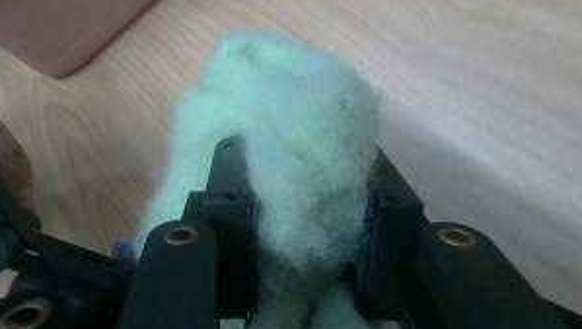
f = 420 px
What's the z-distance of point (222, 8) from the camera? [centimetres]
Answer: Approximately 23 cm.
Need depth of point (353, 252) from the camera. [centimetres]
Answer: That's 8 cm.
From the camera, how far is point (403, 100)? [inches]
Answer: 7 in or so.
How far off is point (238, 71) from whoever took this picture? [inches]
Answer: Its depth is about 3 in.
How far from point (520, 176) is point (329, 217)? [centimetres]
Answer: About 10 cm, straight-line.
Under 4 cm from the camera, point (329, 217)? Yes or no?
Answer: No.
